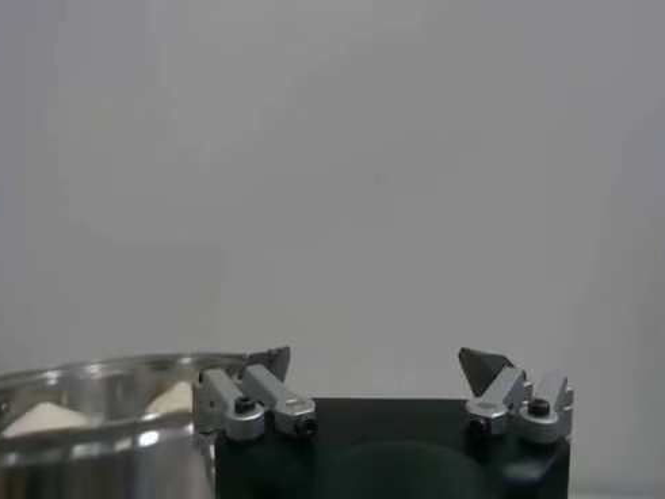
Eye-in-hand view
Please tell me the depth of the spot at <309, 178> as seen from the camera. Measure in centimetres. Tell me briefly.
In this image, the depth of the spot at <309, 178> is roughly 70.5 cm.

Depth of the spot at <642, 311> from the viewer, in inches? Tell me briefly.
The distance from the camera to the spot at <642, 311> is 21.9 in.

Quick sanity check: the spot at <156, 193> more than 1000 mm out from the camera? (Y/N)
N

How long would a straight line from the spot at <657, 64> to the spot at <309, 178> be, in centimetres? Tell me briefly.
The distance of the spot at <657, 64> from the spot at <309, 178> is about 50.8 cm.

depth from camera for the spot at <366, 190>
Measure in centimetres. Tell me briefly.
The camera is separated from the spot at <366, 190> by 67.8 cm.

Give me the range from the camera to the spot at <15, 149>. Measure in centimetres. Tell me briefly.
The distance between the lens and the spot at <15, 149> is 87.8 cm.

